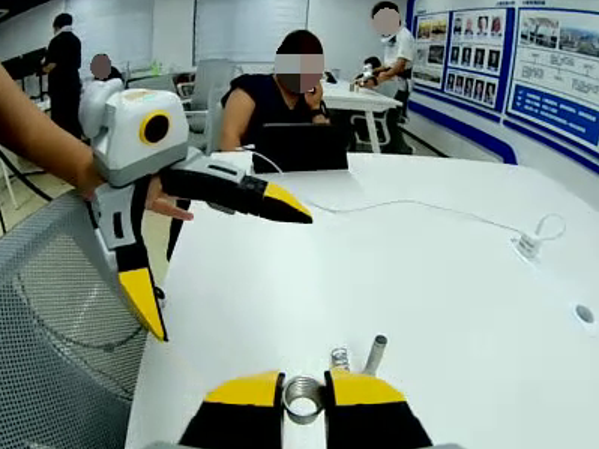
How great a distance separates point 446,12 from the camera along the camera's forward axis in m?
2.905

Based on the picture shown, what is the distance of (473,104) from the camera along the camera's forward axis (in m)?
2.792

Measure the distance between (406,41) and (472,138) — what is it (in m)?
1.321

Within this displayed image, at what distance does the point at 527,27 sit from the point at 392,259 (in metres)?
2.849

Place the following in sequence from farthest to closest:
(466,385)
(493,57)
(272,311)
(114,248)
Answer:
(493,57)
(272,311)
(466,385)
(114,248)

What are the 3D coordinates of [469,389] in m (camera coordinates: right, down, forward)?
(0.168, 0.166, 0.251)

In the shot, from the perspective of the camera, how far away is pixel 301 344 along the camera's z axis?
1.006ft

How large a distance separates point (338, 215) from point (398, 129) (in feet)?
8.030

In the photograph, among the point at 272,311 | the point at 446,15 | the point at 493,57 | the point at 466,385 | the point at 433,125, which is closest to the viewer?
the point at 466,385

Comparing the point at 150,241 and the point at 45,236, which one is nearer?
the point at 45,236

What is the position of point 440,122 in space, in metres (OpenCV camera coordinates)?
(1.751, -1.274, 3.510)

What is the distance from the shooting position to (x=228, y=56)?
407.7 centimetres

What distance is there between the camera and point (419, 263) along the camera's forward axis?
17.16 inches

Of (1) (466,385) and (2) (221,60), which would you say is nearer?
(1) (466,385)

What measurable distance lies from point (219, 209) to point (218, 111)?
1106mm

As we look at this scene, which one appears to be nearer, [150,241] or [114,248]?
[114,248]

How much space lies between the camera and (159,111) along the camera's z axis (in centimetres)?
20.3

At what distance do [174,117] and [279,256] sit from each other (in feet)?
0.862

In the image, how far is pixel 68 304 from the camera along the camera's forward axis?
247 millimetres

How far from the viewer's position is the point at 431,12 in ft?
10.508

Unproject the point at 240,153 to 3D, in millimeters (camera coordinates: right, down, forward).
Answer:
(-159, -190, 829)

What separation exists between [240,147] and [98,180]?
78.4 centimetres

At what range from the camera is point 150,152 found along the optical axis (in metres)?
0.218
